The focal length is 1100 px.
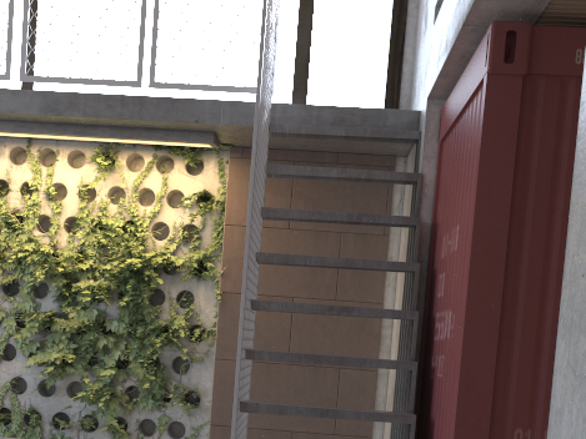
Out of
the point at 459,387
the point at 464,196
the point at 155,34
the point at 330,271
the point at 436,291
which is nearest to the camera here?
the point at 459,387

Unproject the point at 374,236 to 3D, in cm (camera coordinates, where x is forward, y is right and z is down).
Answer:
(828, 60, 13)

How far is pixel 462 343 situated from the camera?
16.9 ft

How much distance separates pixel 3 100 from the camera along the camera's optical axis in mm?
7605

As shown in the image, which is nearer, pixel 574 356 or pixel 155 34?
pixel 574 356

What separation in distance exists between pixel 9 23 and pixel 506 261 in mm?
4081

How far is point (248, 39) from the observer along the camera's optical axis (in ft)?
28.4

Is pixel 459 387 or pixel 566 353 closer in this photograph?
pixel 566 353

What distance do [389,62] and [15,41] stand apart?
9.35ft

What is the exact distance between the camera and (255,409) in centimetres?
607

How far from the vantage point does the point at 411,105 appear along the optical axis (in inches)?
332

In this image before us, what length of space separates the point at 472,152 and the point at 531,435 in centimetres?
145

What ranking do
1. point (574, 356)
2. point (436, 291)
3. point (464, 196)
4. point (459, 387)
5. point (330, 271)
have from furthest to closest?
point (330, 271)
point (436, 291)
point (464, 196)
point (459, 387)
point (574, 356)

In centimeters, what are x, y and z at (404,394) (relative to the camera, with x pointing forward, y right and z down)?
(662, 68, 105)

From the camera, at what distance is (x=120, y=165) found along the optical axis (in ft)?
28.1

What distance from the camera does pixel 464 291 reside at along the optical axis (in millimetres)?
5468

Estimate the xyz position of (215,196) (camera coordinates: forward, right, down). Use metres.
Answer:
(8.49, -0.59, -0.17)

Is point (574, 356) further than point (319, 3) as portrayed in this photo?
No

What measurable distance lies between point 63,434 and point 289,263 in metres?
2.77

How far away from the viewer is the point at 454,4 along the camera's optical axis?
6087 millimetres

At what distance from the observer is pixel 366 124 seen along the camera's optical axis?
297 inches

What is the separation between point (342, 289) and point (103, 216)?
1.93 meters

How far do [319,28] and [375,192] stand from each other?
52.6 inches
